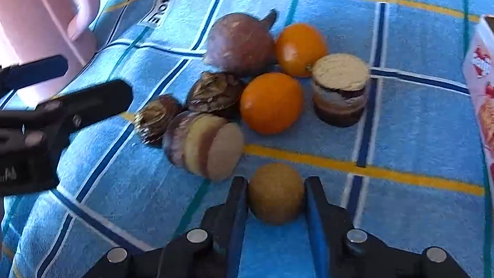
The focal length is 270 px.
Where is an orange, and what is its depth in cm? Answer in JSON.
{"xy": [273, 99], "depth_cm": 14.2}
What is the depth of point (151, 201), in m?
0.136
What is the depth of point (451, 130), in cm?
13.7
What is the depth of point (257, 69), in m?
0.174
